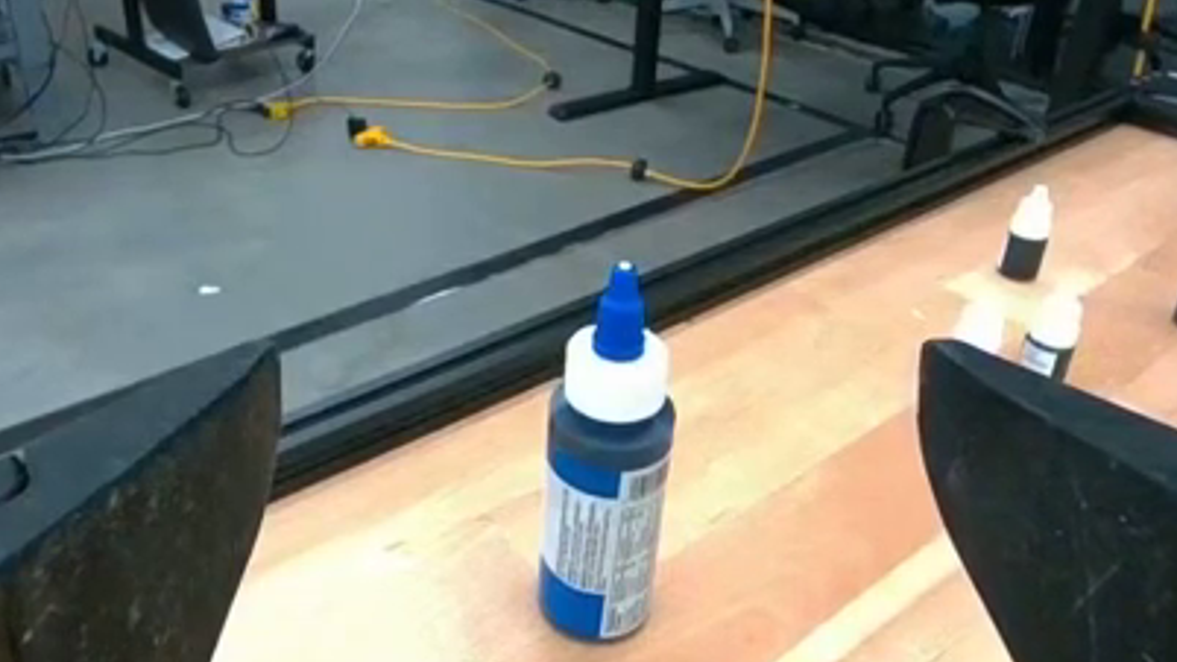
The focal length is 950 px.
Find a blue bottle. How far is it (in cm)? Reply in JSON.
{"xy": [604, 464], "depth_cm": 24.8}
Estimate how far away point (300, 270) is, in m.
2.064
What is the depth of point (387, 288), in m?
2.010
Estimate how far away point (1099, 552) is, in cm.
7.7
